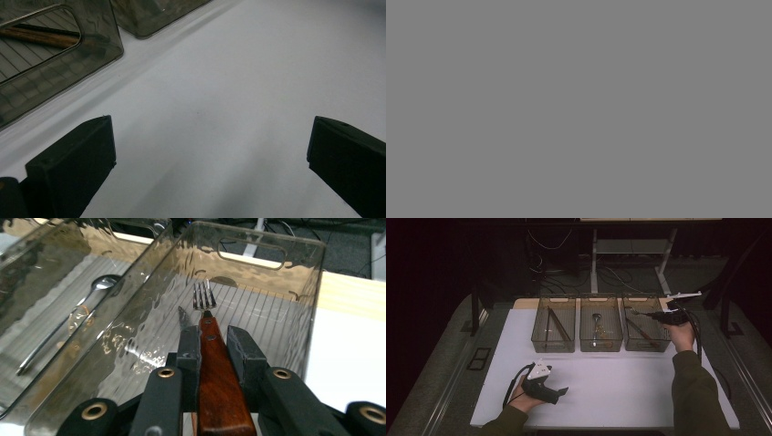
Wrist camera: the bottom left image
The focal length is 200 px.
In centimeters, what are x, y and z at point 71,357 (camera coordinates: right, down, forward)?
(-10.2, 2.6, 16.6)

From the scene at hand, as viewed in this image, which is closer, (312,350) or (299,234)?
(312,350)

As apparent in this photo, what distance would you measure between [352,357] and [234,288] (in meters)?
0.157

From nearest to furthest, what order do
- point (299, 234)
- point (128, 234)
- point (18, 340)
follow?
point (18, 340), point (128, 234), point (299, 234)

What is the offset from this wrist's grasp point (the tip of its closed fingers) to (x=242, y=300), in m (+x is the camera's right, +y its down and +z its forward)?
(0.058, -0.045, 0.152)

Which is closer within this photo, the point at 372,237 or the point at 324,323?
the point at 324,323

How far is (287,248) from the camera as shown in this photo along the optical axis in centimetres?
22.7

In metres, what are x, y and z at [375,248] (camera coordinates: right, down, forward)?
(1.127, -0.484, 1.212)

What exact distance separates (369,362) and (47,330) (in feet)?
1.256

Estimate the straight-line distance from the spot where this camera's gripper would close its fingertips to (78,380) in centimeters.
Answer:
11.1

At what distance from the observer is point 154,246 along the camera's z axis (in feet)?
0.776

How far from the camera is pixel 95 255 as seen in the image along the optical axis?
1.117 feet

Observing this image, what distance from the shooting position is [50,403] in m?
0.135

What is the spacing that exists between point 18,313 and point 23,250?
0.081 meters

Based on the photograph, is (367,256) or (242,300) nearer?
(242,300)

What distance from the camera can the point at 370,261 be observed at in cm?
117.6

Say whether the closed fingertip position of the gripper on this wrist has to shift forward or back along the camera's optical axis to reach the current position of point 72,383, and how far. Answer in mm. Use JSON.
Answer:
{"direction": "forward", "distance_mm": 35}

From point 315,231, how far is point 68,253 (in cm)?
163.5

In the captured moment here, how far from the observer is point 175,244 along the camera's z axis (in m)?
0.233

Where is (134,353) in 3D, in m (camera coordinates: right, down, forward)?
(-0.064, 0.029, 0.218)

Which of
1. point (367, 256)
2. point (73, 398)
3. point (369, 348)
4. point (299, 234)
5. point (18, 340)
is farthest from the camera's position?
point (299, 234)

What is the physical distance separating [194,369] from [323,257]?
8.18 inches

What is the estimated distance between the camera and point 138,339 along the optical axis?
8.47 inches

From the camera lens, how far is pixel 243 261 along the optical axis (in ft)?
0.856

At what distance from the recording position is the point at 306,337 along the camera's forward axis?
0.154m

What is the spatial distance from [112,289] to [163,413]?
16.4 cm

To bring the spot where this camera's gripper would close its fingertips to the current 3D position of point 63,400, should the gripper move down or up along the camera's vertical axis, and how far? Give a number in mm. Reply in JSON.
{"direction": "down", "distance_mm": 46}
